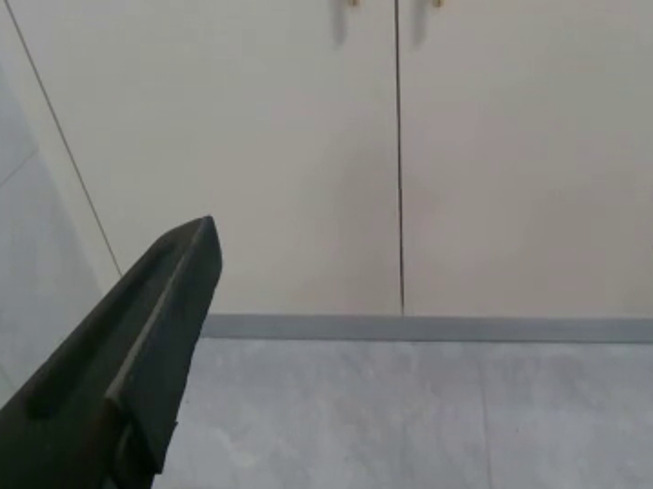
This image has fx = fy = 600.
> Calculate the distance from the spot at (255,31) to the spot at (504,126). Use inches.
11.9 in
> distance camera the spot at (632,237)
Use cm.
76.8 cm
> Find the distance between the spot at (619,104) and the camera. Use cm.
65.2 cm
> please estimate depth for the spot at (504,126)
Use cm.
68.7 cm
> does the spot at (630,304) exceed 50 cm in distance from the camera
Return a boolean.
true
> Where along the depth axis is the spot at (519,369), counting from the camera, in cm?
92.7 cm
